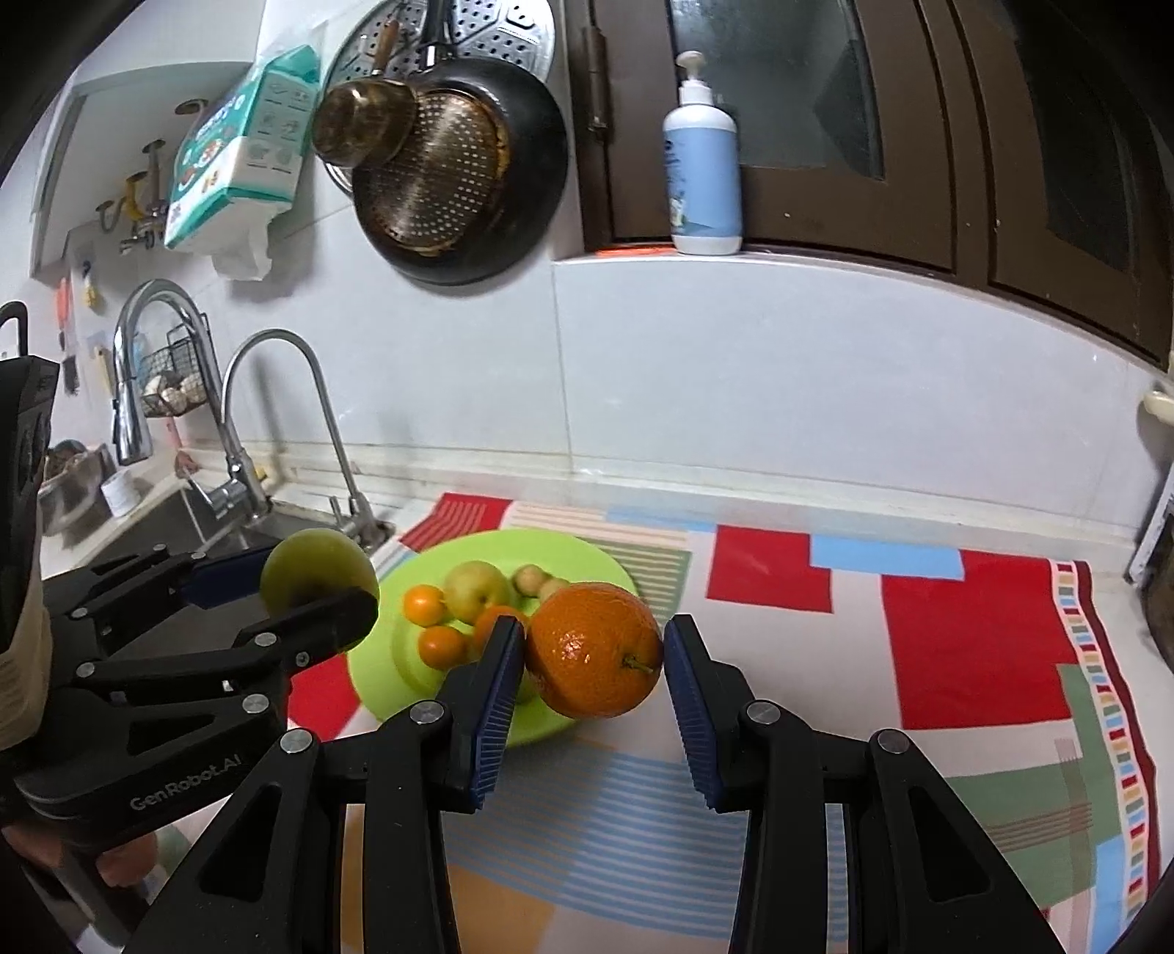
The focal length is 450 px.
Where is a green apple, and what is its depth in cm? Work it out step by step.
Position in the image: (475, 584)
Opposite edges: (445, 604), (504, 575)
Size in pixels = √((504 - 445)² + (604 - 575)²) = 66 px
Physical size ≈ 4.8 cm
Depth = focal length × physical size / size in pixels = 450 × 4.8 / 66 = 32.7 cm
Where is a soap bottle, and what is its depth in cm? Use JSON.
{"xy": [698, 133], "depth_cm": 25.5}
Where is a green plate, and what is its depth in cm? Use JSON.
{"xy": [389, 677], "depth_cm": 27.7}
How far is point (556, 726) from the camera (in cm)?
23.8
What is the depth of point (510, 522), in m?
0.436
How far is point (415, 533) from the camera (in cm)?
42.4
